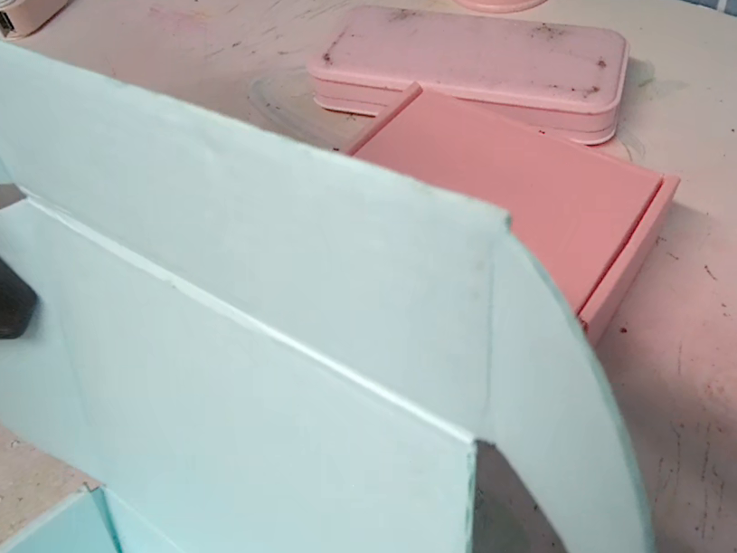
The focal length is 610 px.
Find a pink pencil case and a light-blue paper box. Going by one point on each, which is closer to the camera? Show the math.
Pink pencil case: pixel (542, 72), depth ≈ 38.0 cm
Light-blue paper box: pixel (301, 321), depth ≈ 11.2 cm
Compare the depths: 11.2 < 38.0
Answer: light-blue paper box
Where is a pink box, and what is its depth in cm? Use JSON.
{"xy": [584, 204], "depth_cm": 28.6}
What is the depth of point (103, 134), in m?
0.119
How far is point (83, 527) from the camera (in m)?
0.214
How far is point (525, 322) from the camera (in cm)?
8.3
